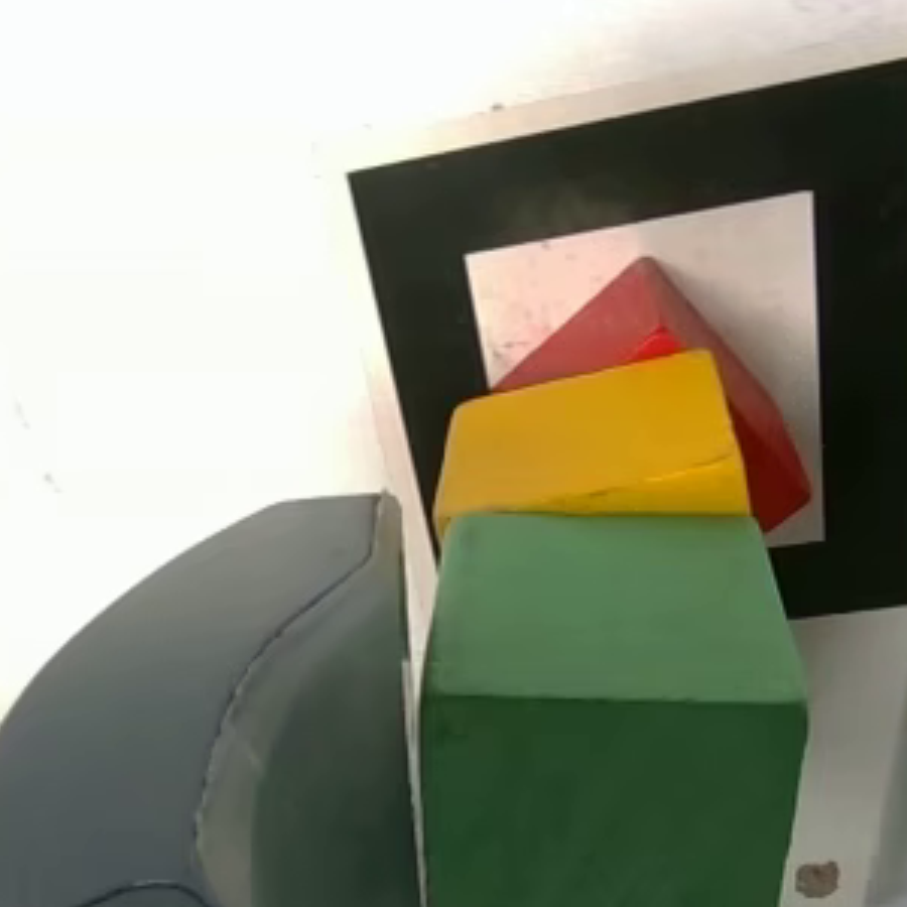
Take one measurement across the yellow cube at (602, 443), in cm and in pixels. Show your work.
True size ≈ 3.9 cm
Edge pixels: (445, 458), (734, 432)
Apparent size = √((734 − 445)² + (458 − 432)²) = 290 px
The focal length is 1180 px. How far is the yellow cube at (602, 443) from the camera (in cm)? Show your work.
Distance from the camera = focal length × true size / apparent size = 1180 × 3.9 / 290 = 15.9 cm
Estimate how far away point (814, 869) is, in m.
0.29
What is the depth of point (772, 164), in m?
0.20
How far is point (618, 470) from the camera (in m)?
0.15
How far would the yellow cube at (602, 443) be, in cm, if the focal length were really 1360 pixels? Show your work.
Distance from the camera = focal length × true size / apparent size = 1360 × 3.9 / 290 = 18.3 cm
